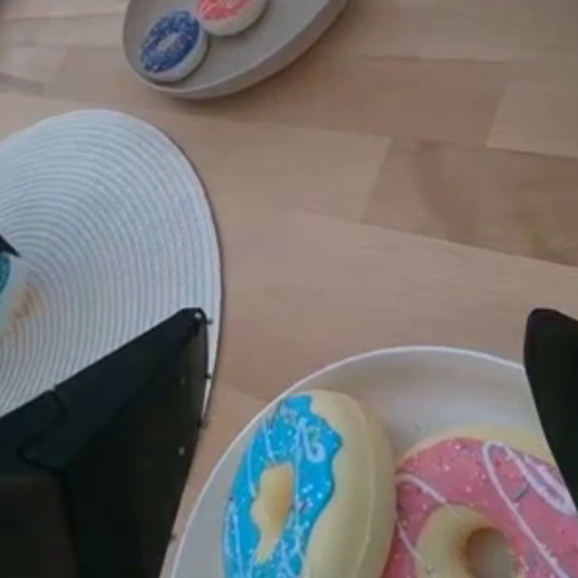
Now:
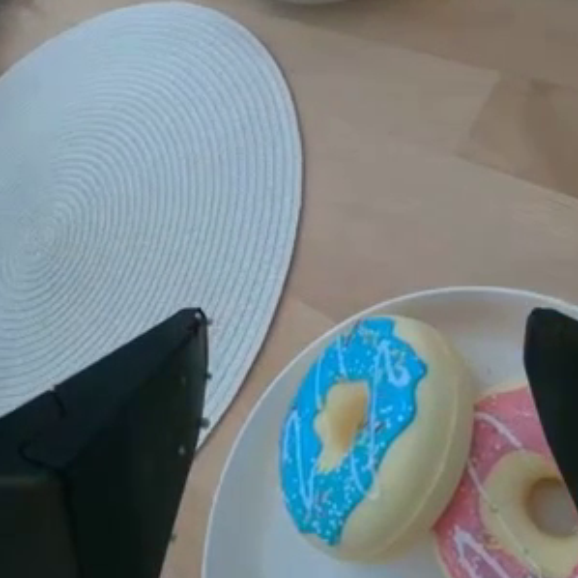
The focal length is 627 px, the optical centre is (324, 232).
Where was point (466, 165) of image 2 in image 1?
[371, 229]
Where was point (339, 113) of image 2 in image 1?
[248, 196]
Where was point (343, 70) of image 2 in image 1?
[248, 155]
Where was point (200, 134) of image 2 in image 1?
[121, 236]
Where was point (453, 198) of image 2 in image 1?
[362, 263]
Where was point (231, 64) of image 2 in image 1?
[143, 164]
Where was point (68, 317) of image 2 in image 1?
hidden
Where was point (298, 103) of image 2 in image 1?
[210, 192]
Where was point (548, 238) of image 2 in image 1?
[453, 289]
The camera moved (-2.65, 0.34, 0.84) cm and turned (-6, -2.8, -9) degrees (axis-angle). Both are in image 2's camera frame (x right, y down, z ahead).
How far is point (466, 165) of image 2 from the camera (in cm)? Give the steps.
Same point in image 1: (371, 229)
Lens distortion: small
With the camera's turn undone = (371, 229) rotated by (6, 2.8, 9) degrees = (407, 173)
Disparity in x = 407 − 466 = -59 px
Pixels from centre = 407 − 324 = 83 px
Depth = (focal length × move right − pixels from centre × move ahead) ÷ disparity = (627 × (-2.65) − 83 × 0.84) ÷ (-59) = (-1661.55 − 69.72) ÷ (-59) = -1731.27 ÷ (-59) = 29.3 cm
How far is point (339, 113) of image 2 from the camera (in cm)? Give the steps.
Same point in image 1: (248, 196)
Lens distortion: small
With the camera's turn undone = (248, 196) rotated by (6, 2.8, 9) degrees = (290, 121)
Disparity in x = 290 − 339 = -49 px
Pixels from centre = 290 − 324 = -34 px
Depth = (focal length × move right − pixels from centre × move ahead) ÷ disparity = (627 × (-2.65) − (-34) × 0.84) ÷ (-49) = (-1661.55 − (-28.56)) ÷ (-49) = -1632.99 ÷ (-49) = 33.3 cm
